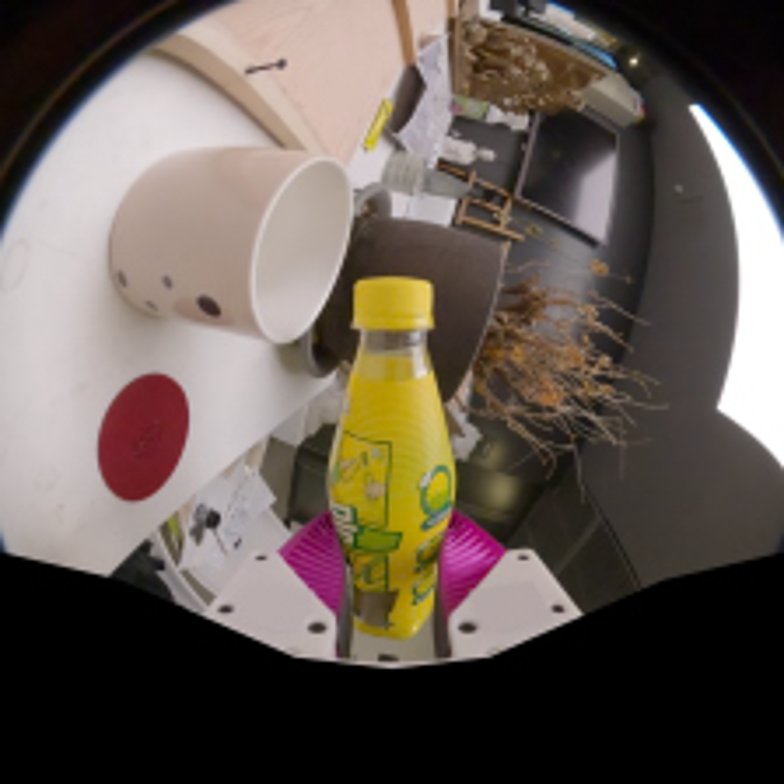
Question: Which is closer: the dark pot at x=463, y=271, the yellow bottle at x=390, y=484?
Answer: The yellow bottle

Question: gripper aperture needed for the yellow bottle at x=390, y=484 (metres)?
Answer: About 0.043 meters

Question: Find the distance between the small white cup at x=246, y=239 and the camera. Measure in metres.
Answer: About 0.075 meters

